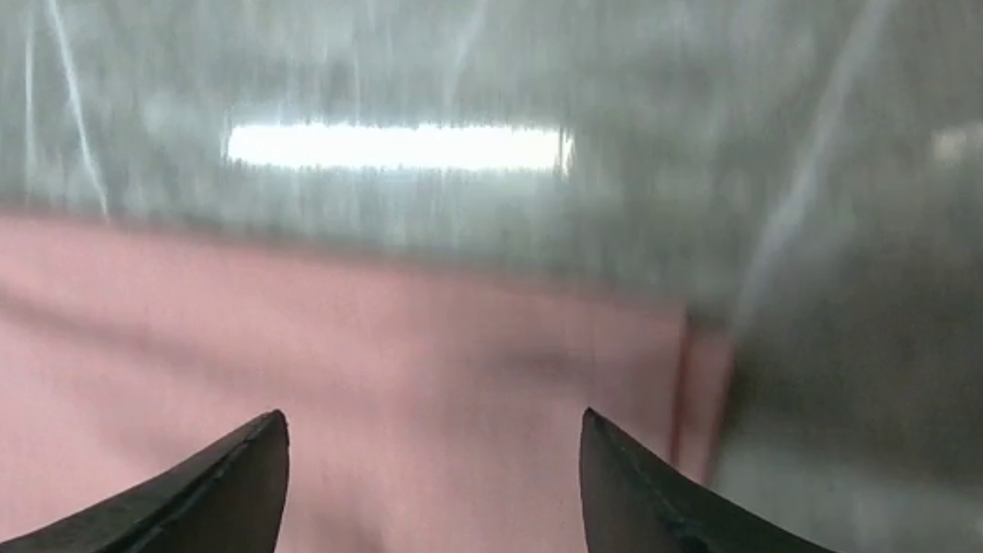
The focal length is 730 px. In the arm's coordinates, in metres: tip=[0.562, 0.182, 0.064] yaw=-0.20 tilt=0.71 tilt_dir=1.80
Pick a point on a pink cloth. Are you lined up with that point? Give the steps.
Pink cloth: pixel (39, 362)
Spot straight below the gripper: (484, 382)
Offset right in the image: about -0.149 m
Offset up in the image: about -0.009 m (measured in the arm's xy plane; from this camera angle, the point appears above the landing spot)
Image right, in the arm's axes = (cos(yaw), sin(yaw)) = (cos(-0.20), sin(-0.20)) = (0.980, -0.199)
Image up, in the arm's axes = (-sin(yaw), cos(yaw)) = (0.199, 0.980)
Move = offset right * image right + offset up * image up = -0.149 * (0.980, -0.199) + (-0.009) * (0.199, 0.980) = (-0.148, 0.021) m
Goal = tip + move = (0.562, 0.182) + (-0.148, 0.021) = (0.414, 0.203) m
Distance to move = sqrt((-0.148)^2 + 0.021^2) = 0.149 m
Lined up (within 0.02 m)? 0.149 >= 0.02, so no
